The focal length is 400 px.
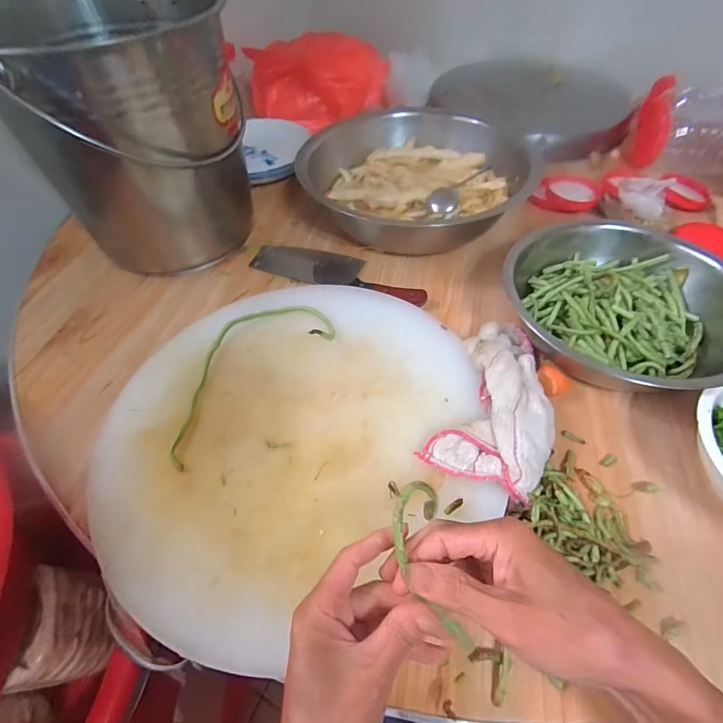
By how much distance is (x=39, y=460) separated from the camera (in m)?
0.45

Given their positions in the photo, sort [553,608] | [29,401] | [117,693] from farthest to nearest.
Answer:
[29,401] > [117,693] > [553,608]

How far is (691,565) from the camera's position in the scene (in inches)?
13.94

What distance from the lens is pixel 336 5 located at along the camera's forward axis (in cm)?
106.3

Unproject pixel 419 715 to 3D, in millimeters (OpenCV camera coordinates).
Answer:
(44, 268, 302)

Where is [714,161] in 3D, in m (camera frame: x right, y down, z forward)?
(0.635, -0.360, 0.718)

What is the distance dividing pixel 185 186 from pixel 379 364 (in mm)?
370

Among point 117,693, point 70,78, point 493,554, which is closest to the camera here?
point 493,554

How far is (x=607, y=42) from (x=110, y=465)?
1.23 m

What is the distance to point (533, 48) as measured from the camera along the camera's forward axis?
3.121ft

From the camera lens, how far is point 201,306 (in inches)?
22.78

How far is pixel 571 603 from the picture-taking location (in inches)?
8.62

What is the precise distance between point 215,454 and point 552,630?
31.8cm

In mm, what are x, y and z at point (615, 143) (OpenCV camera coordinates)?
(524, -449, 822)

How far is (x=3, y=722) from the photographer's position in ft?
1.22

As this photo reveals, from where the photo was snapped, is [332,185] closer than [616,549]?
No

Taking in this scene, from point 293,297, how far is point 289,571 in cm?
34.3

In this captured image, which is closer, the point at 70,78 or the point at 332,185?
the point at 70,78

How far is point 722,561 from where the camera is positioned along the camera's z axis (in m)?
0.35

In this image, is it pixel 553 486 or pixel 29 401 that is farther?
pixel 29 401

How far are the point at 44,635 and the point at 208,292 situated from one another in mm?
426

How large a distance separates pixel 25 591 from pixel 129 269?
0.43 m

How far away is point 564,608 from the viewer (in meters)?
0.22
